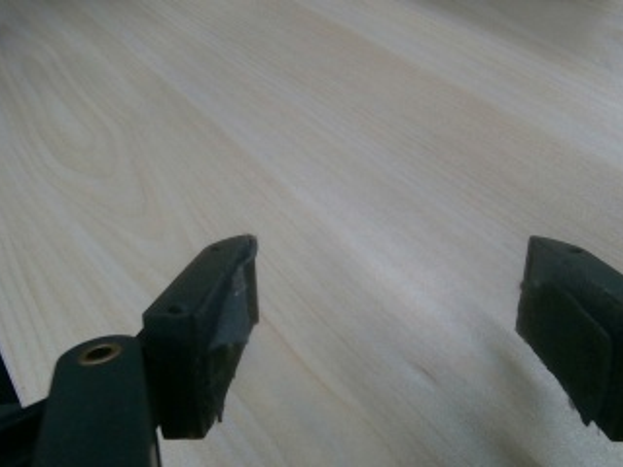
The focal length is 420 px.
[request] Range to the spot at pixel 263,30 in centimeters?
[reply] 22.4
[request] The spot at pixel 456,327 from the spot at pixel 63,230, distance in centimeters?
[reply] 15.7
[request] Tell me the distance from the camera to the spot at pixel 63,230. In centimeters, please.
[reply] 18.1
